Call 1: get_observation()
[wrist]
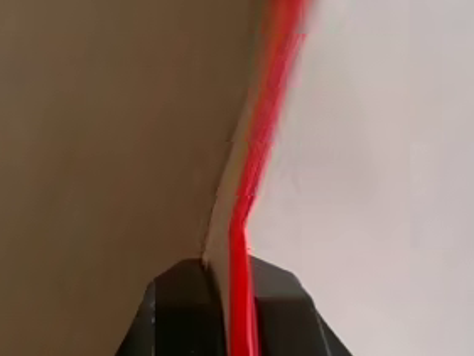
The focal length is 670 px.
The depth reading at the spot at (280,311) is 3 inches.
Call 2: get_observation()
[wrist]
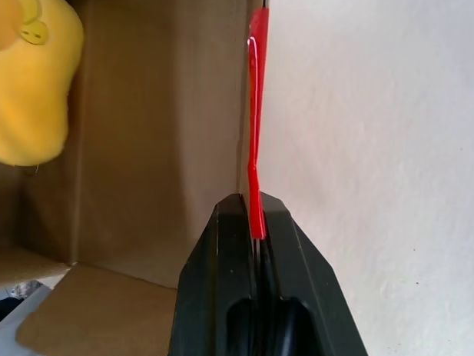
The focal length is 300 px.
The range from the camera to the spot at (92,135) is 7 inches.
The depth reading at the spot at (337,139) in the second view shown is 6 inches.
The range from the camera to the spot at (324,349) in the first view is 3 inches.
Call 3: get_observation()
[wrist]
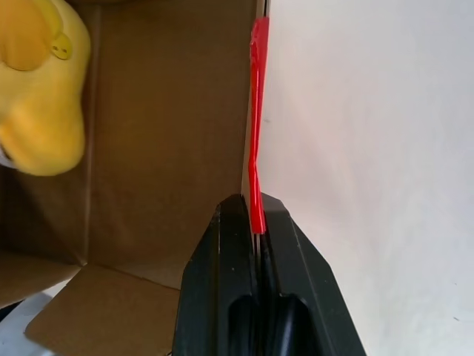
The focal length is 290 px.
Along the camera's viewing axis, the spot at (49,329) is 5 inches out.
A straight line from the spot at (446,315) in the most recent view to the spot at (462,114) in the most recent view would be 3 inches long.
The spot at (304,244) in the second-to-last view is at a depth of 3 inches.
